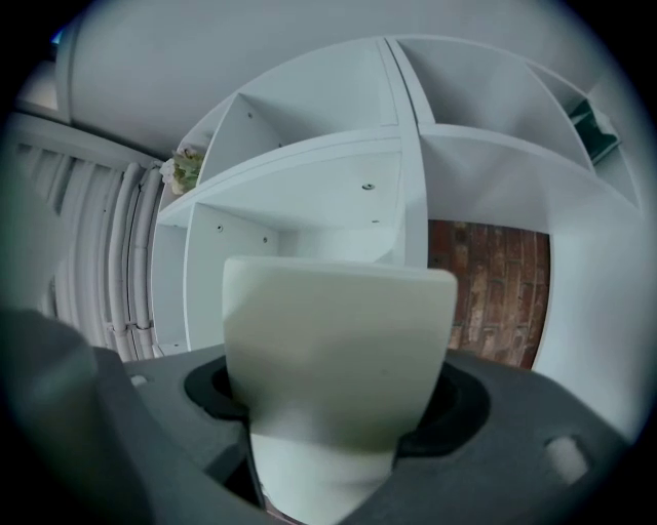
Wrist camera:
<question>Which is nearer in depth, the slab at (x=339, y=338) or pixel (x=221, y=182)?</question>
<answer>The slab at (x=339, y=338).</answer>
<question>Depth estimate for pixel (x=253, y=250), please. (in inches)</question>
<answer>13.9 in.</answer>
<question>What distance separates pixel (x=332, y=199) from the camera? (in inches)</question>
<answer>8.5 in.</answer>
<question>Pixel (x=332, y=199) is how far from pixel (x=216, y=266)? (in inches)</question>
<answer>9.9 in.</answer>
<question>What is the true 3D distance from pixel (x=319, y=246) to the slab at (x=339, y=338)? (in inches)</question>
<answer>13.2 in.</answer>
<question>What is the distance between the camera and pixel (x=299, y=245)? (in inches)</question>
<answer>16.0 in.</answer>
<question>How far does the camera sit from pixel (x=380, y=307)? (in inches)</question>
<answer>2.2 in.</answer>
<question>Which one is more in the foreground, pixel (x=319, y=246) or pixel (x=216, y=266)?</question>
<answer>Pixel (x=216, y=266).</answer>
